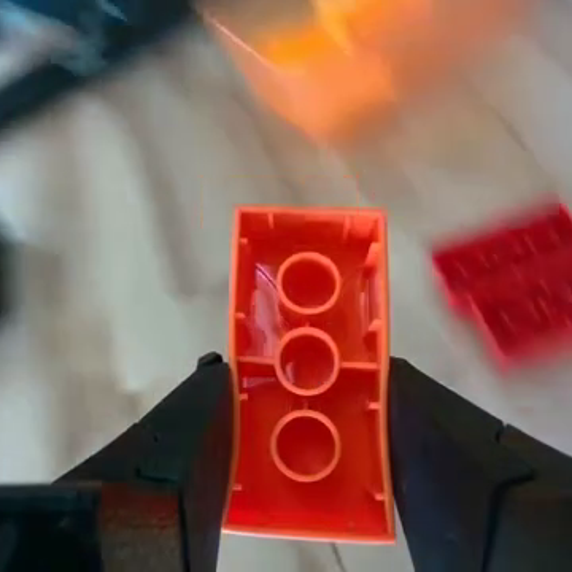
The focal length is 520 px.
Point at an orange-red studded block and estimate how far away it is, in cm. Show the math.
Position in the image: (309, 288)
Opposite edges: (308, 538), (316, 210)
Apparent size = sqrt((316 - 308)**2 + (538 - 210)**2) = 328 px
Physical size ~ 6.4 cm
Depth = focal length * physical size / apparent size = 520 * 6.4 / 328 = 10.1 cm
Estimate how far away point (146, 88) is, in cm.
44.0
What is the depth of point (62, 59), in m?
0.478
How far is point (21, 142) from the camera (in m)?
0.469
